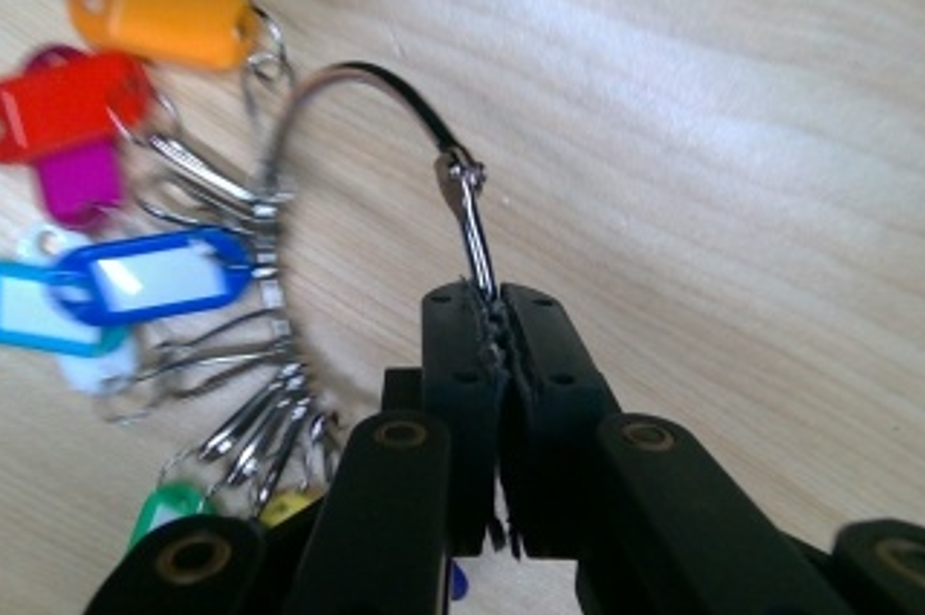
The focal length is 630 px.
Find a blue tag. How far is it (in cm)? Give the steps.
Location: (122, 281)
Opposite edges: (50, 294), (247, 261)
Size in the image = √((247 - 50)² + (294 - 261)²) = 200 px
True size ≈ 5.2 cm
Depth = focal length × true size / size in the image = 630 × 5.2 / 200 = 16.4 cm
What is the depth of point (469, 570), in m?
0.18
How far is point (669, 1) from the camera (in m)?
0.17
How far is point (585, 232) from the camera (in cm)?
17.5
